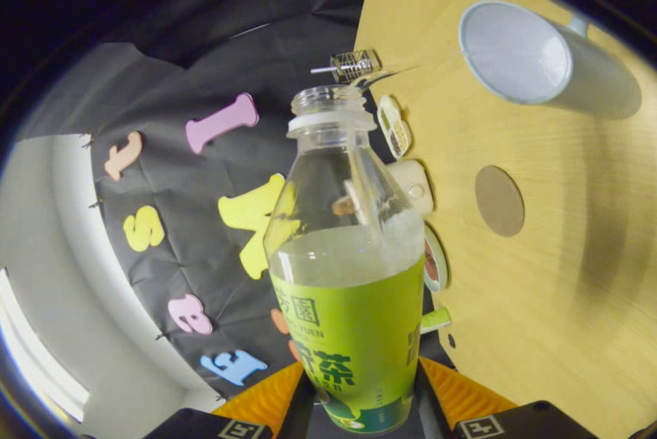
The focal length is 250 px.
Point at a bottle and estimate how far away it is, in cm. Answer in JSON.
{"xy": [346, 227], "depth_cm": 7.6}
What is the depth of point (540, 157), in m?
0.20
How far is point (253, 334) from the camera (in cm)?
96.1
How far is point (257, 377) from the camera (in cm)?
106.8
